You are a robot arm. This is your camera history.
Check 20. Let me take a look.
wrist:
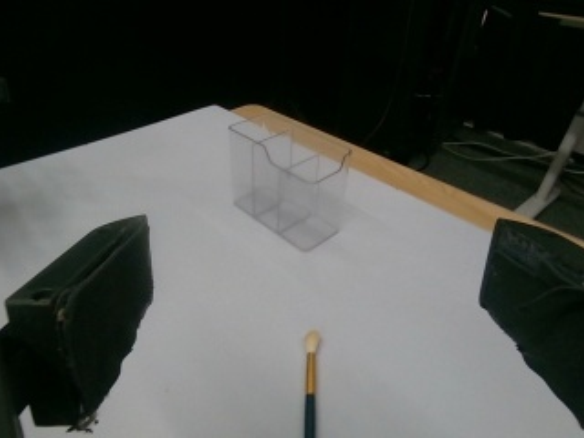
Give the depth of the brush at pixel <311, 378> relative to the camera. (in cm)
29.8 centimeters
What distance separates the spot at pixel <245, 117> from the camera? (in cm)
74.0 centimeters
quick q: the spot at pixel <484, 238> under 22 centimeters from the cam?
no
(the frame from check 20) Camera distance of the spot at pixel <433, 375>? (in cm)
31.3 centimeters
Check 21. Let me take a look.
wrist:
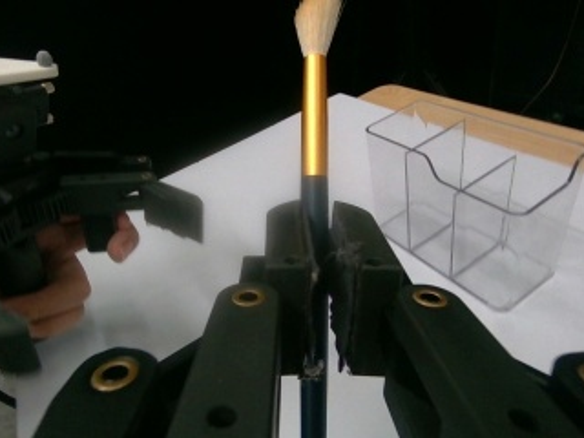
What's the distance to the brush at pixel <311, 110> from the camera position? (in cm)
9.2 centimeters
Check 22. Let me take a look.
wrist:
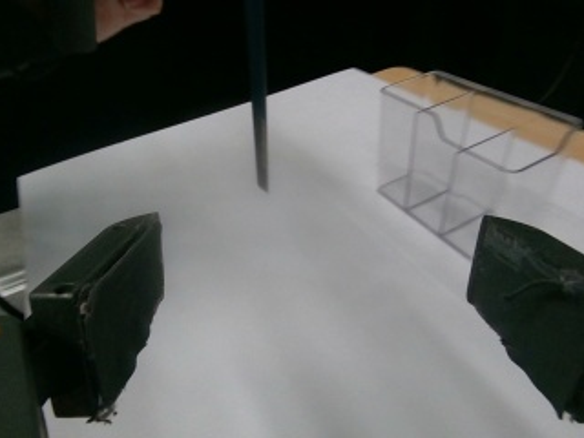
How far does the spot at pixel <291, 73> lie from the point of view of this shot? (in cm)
138.0 centimeters
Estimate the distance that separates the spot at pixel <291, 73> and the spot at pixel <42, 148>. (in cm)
86.0 centimeters
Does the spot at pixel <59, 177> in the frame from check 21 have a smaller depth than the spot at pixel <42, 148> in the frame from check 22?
yes
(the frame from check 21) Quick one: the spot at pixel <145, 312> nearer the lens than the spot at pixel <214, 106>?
yes
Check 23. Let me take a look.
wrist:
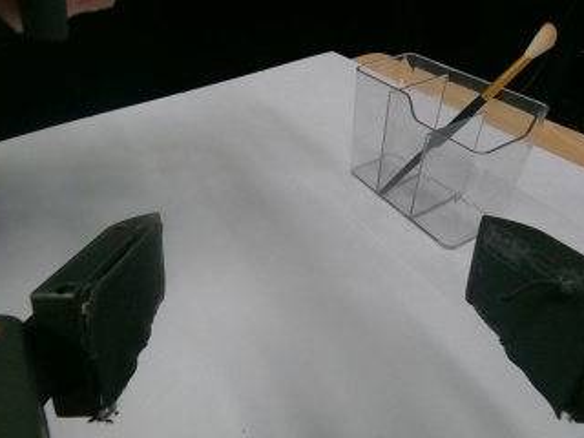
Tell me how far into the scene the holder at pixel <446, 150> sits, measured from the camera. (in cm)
26.5 centimeters
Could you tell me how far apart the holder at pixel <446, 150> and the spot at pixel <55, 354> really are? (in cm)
25.4 centimeters
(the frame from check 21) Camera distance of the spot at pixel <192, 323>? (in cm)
31.9 centimeters
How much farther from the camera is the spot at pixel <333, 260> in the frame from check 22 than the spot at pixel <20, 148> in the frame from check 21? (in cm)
12.1 centimeters
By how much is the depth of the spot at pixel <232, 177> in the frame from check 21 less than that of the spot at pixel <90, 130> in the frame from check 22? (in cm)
74.3 centimeters
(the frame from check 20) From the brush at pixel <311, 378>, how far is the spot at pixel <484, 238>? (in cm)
27.6 centimeters
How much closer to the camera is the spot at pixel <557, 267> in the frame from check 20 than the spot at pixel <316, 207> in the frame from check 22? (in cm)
30.3 centimeters
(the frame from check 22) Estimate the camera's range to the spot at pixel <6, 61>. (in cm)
21.8 centimeters
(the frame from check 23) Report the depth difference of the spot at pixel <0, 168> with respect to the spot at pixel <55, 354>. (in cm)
35.0 centimeters
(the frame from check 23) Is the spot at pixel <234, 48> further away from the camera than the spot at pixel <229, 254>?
yes
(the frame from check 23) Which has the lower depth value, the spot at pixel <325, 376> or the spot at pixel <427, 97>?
the spot at pixel <325, 376>
